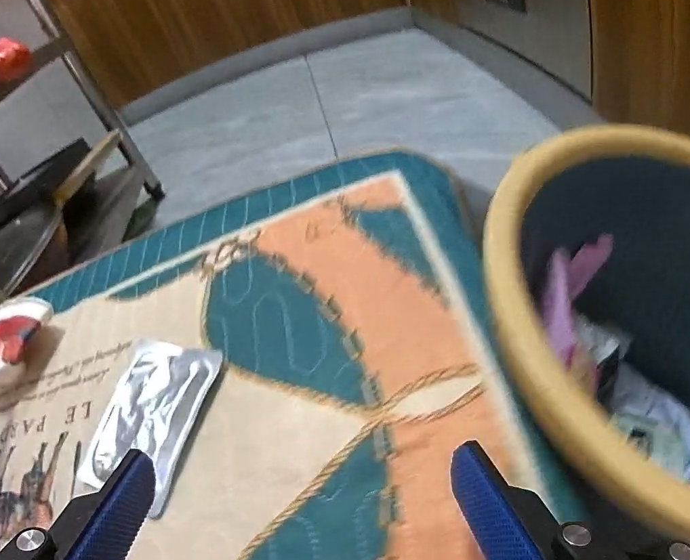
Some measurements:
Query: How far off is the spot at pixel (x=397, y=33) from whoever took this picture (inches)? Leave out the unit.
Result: 53.9
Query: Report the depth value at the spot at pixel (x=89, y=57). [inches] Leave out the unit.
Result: 48.2
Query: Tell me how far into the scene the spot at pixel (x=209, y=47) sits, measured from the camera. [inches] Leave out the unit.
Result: 52.3
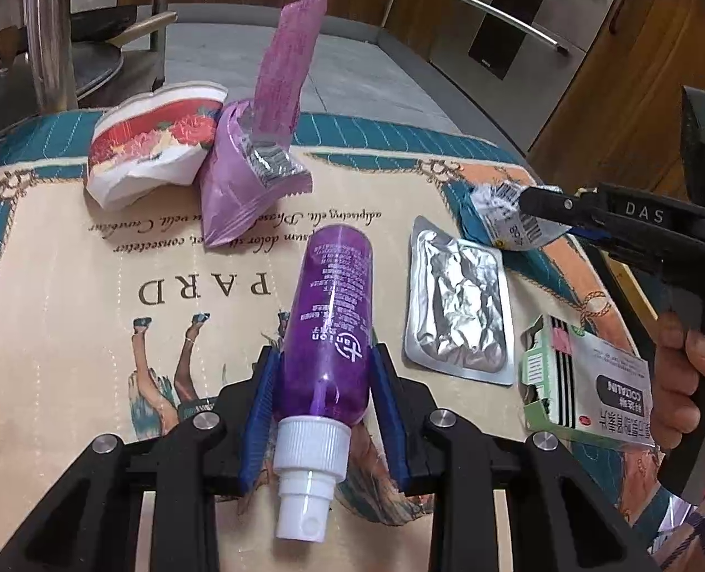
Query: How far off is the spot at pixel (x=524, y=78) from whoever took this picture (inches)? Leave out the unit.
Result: 26.3
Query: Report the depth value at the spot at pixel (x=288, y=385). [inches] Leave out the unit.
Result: 4.1
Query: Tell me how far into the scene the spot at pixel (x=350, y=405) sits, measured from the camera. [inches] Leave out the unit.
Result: 4.1
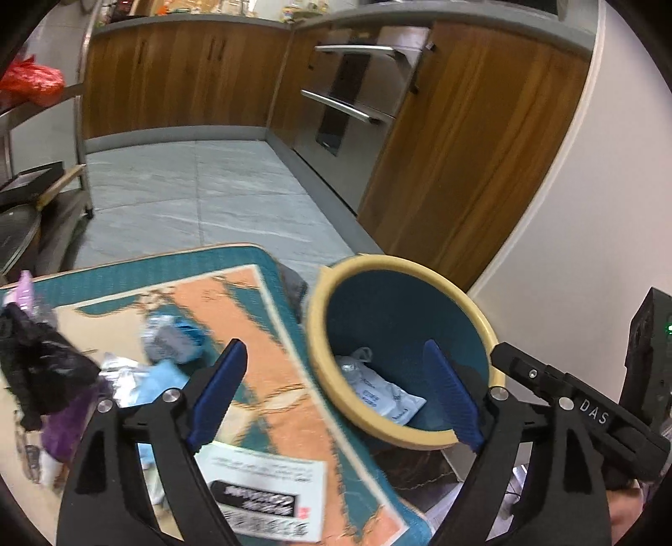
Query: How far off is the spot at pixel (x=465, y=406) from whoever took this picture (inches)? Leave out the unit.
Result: 2.7
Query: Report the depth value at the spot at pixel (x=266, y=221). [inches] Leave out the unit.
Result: 31.7
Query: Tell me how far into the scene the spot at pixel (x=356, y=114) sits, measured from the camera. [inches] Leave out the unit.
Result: 24.0
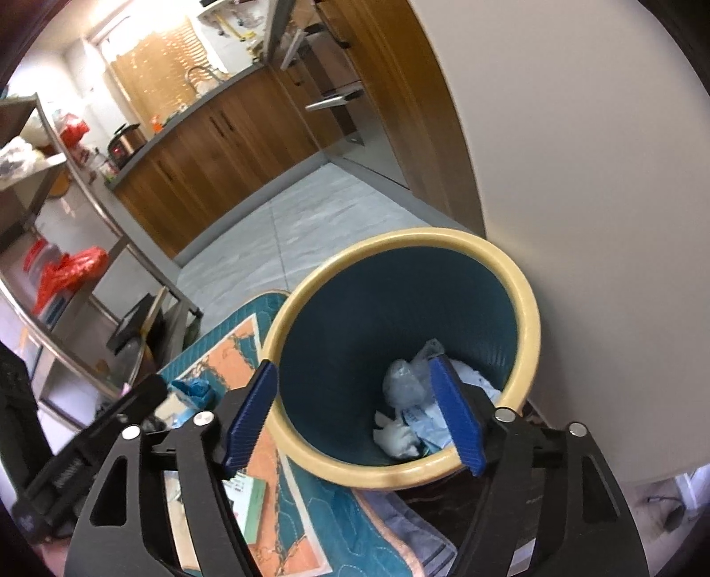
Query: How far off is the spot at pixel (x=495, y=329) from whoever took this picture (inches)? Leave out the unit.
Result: 10.5
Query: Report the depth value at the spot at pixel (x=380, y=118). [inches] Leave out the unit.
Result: 20.5
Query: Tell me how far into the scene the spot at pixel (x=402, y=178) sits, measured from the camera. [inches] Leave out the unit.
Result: 26.2
